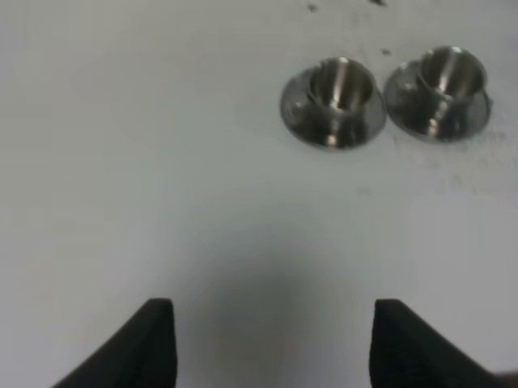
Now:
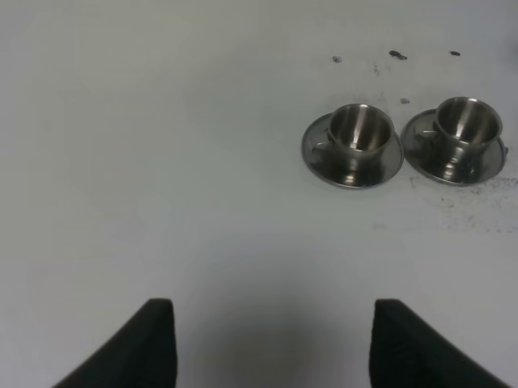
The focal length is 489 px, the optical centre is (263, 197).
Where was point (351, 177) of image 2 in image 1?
[333, 138]
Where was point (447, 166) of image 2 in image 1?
[431, 123]
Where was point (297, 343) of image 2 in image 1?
[284, 316]
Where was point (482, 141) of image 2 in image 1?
[467, 95]
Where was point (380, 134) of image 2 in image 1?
[362, 91]
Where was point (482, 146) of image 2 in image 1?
[467, 100]
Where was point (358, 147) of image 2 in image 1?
[339, 106]
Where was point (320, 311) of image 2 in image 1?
[306, 282]
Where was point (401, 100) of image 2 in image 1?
[382, 51]
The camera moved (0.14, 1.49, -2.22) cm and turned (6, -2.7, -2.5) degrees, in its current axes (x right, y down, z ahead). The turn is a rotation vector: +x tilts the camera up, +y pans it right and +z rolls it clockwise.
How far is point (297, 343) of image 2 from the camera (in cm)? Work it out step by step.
In image 1: (284, 316)
Lens distortion: small
With the camera's turn undone = (284, 316) rotated by (-6, 2.7, 2.5) degrees = (302, 374)
Parallax in y = 374 - 343 = 31 px
Pixels from centre = 374 - 197 = 177 px
Depth = (focal length * move down - pixels from centre * move ahead) / parallax = (489 * 1.49 - 177 * (-2.22)) / 31 = (728.61 - (-392.94)) / 31 = 1121.55 / 31 = 36.2 cm
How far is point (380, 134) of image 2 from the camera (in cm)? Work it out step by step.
In image 1: (362, 91)
Lens distortion: small
With the camera's turn undone = (362, 91) rotated by (-6, 2.7, 2.5) degrees = (388, 148)
Parallax in y = 148 - 134 = 14 px
Pixels from centre = 148 - 197 = -49 px
Depth = (focal length * move down - pixels from centre * move ahead) / parallax = (489 * 1.49 - (-49) * (-2.22)) / 14 = (728.61 - 108.78) / 14 = 619.83 / 14 = 44.3 cm
